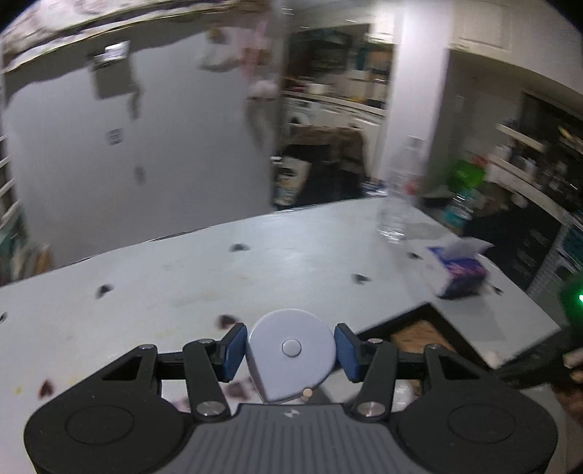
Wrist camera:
Point to the white table, then give the depth in centimeters. Answer in JSON.
=> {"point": [204, 276], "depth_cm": 42.8}
i need the depth for the surface at column 457, row 192
In centimeters, please. Answer in JSON.
=> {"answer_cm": 157.8}
I'd like the distance from the camera to the surface at column 332, row 38. In centimeters, please. Answer in JSON.
=> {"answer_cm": 198.5}
